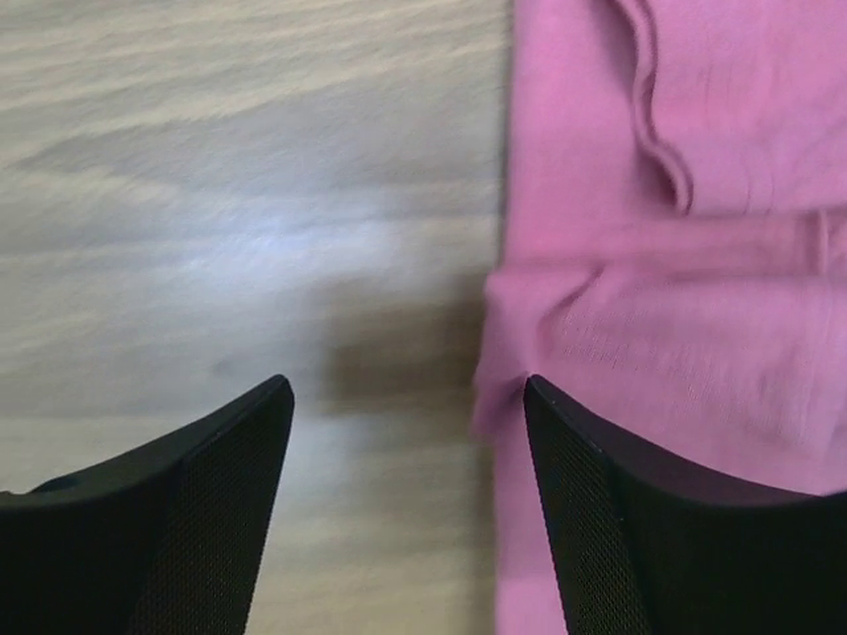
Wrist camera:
Relative to the jaws, the side-to-side position of the pink cloth at (692, 330) is 0.085 metres right.
The along-axis distance from the fingertips to the pink cloth at (692, 330) works out to 0.014 metres.
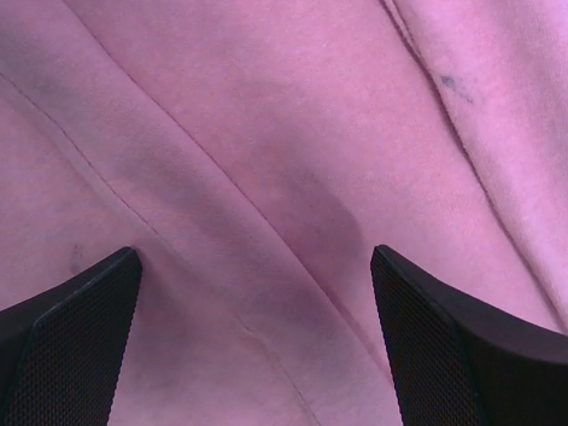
The along-axis distance from the fingertips to the pink cloth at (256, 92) works out to 0.034 metres.
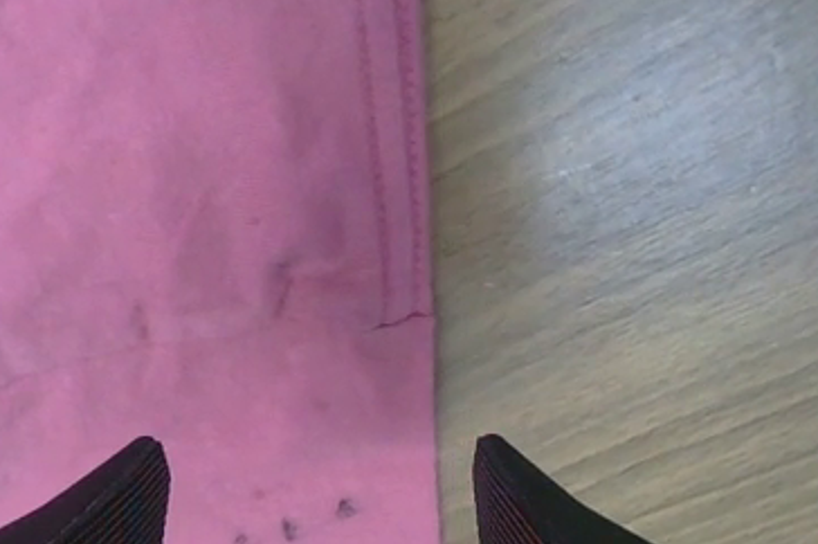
The along-axis distance from the fingertips to the pink cloth at (25, 129) works out to 0.062 metres.
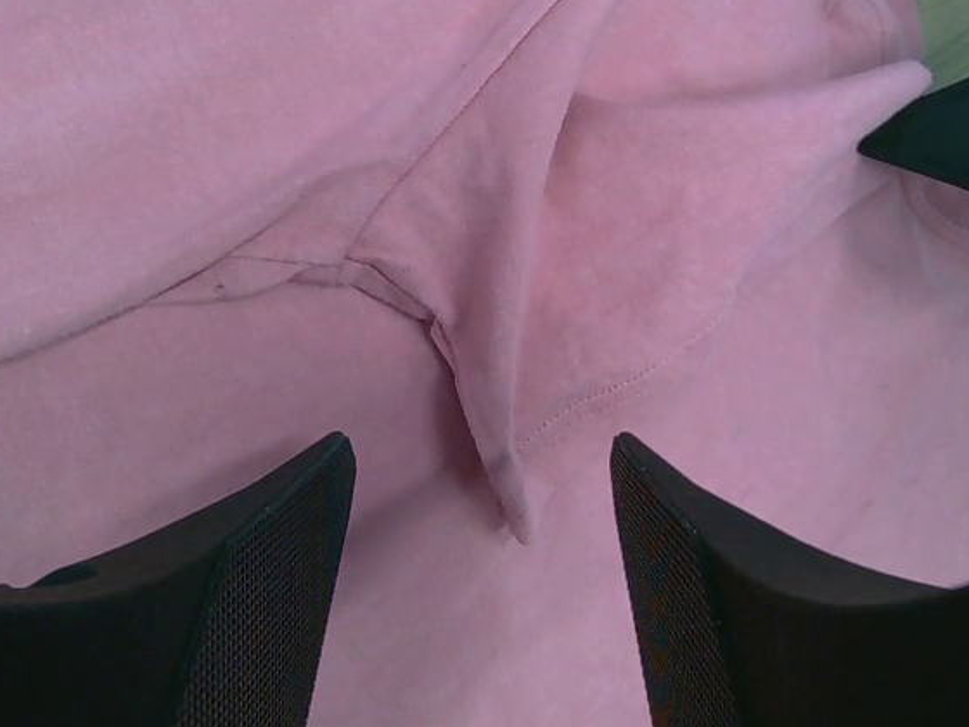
The along-axis distance from the fingertips to the pink cloth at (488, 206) works out to 0.057 metres.
